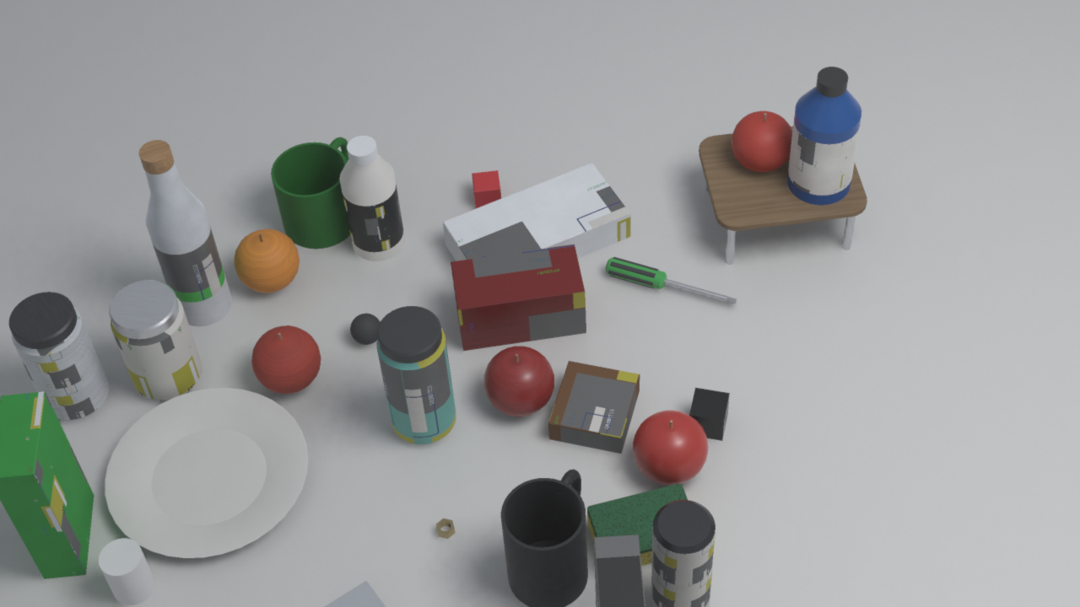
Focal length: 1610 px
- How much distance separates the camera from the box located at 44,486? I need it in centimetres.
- 140 centimeters.
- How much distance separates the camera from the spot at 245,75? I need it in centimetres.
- 194 centimeters.
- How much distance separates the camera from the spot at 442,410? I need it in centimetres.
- 155 centimeters.
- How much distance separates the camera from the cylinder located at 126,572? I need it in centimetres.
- 145 centimeters.
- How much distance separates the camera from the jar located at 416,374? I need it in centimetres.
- 149 centimeters.
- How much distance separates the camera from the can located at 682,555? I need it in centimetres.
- 135 centimeters.
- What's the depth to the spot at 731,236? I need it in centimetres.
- 168 centimeters.
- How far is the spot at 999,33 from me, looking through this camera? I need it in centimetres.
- 193 centimeters.
